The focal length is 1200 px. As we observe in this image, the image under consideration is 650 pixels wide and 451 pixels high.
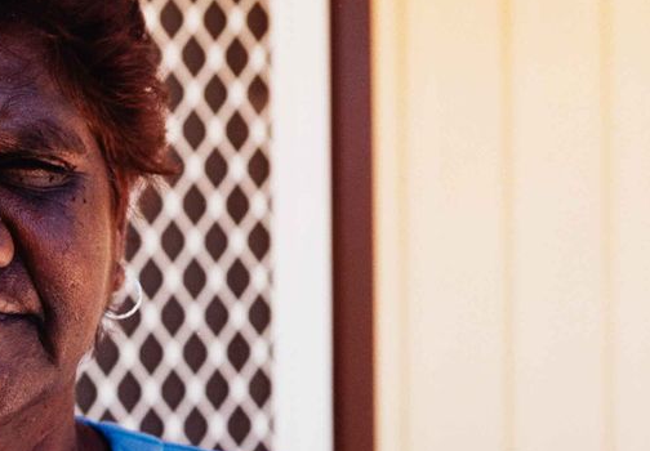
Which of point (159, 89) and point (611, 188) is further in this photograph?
point (611, 188)

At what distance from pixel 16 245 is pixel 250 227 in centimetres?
97

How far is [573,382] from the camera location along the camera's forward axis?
2472mm

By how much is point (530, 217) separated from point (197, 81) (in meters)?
0.73

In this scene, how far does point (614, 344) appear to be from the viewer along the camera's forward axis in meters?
2.50

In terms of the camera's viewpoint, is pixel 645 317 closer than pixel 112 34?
No

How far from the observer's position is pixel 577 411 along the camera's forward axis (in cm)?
246

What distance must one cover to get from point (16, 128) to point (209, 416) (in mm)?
1087

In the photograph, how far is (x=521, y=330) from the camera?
98.0 inches

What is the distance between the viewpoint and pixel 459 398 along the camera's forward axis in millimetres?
2455

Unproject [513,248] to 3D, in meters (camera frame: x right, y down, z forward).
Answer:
(0.38, 0.05, 2.50)

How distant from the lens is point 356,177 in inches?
95.4

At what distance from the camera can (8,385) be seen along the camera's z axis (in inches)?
58.0

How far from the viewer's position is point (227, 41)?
2406mm

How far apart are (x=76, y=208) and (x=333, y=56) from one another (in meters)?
1.01

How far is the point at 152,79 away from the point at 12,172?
0.26 m

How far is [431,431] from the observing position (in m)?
2.44

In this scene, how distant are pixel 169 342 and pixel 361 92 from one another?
63 cm

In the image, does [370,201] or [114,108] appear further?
[370,201]

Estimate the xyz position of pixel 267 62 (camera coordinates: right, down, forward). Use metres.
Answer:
(-0.12, -0.32, 2.41)

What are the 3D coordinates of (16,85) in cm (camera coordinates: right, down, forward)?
(-39, -18, 149)
